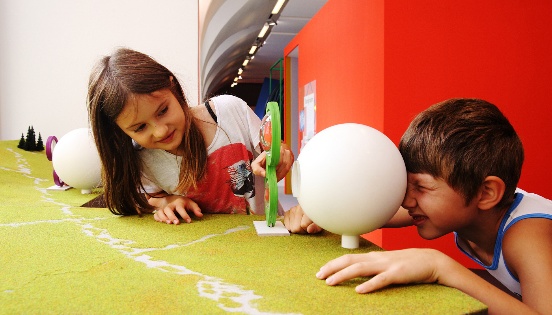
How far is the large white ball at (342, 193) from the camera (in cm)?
61.5
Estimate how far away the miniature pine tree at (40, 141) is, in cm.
242.2
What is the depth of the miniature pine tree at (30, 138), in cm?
234.0
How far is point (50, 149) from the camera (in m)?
2.086
